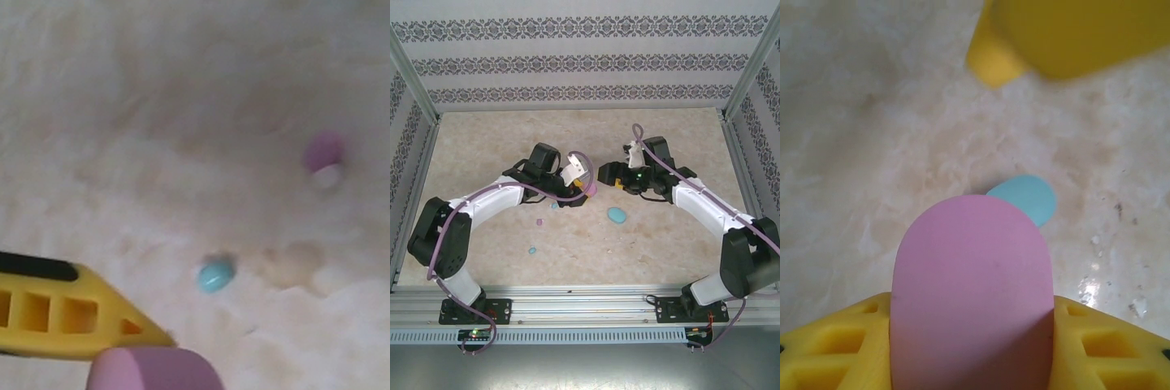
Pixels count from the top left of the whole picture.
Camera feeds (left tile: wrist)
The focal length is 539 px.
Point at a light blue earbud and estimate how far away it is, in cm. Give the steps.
Position in the image: (216, 275)
Opposite edges: (198, 275), (235, 275)
Size in the image = 235 - 198 = 37 px
Real size ~ 2.1 cm
Distance = focal length * real size / size in the image = 539 * 2.1 / 37 = 30.6 cm
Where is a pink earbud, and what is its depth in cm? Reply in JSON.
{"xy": [326, 156], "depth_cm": 25.8}
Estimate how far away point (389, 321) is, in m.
0.237
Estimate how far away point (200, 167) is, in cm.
33.6
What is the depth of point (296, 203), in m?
0.279
